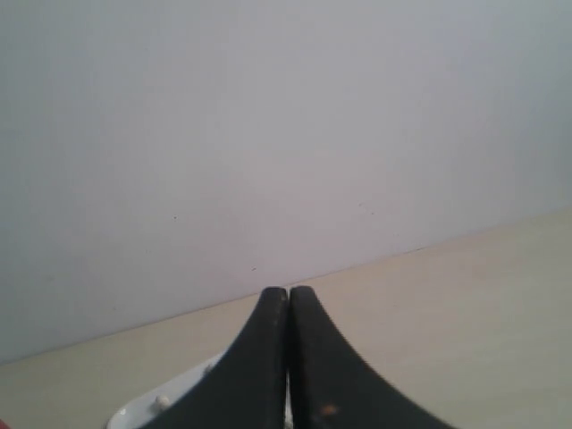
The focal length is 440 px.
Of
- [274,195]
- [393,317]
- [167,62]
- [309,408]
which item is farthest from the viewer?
[274,195]

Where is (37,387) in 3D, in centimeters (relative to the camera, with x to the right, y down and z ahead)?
(-35.7, 27.5, 64.4)

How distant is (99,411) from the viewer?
21.43 inches

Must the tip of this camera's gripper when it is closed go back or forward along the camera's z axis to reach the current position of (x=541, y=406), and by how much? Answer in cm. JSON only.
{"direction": "forward", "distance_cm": 24.4}

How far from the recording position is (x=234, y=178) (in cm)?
65.8

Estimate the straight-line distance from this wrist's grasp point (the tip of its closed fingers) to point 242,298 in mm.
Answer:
617

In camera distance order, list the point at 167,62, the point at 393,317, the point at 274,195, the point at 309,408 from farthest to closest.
the point at 274,195 → the point at 167,62 → the point at 393,317 → the point at 309,408

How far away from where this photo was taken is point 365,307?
58.5cm

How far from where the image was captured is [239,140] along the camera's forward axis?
2.098 feet

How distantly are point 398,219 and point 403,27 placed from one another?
0.909 ft

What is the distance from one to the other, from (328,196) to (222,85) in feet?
0.737

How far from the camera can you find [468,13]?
589 mm

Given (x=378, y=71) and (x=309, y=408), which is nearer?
(x=309, y=408)

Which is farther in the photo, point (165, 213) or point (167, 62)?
point (165, 213)

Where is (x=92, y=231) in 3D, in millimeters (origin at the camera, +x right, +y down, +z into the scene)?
(-295, 51, 681)

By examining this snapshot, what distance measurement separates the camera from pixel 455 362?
1.445 ft

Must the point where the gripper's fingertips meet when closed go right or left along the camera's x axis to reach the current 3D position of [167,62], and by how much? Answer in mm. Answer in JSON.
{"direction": "left", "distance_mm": 160}

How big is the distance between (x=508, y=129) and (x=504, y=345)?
33.2cm

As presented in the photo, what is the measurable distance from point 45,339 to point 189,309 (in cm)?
24.7

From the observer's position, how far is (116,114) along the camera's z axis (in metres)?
0.624

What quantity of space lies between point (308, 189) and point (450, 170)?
0.699 ft

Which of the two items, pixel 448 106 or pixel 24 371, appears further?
pixel 24 371

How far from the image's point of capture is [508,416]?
36.5cm

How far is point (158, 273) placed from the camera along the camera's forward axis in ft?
2.315

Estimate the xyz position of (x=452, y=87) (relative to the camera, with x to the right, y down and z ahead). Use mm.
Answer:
(235, -155, 620)

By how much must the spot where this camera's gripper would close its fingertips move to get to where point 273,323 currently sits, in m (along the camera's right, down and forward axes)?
(-0.004, -0.007, -0.026)

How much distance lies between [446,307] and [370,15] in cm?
38.5
